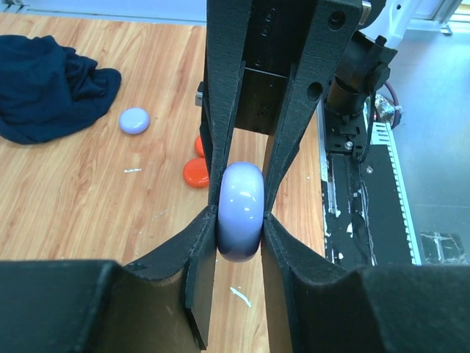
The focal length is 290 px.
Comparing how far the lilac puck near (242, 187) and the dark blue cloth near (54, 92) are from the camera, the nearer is the lilac puck.
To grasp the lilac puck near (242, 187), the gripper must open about 1.9 cm.
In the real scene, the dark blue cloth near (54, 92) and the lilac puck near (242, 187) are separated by 44.3 cm, point to point.
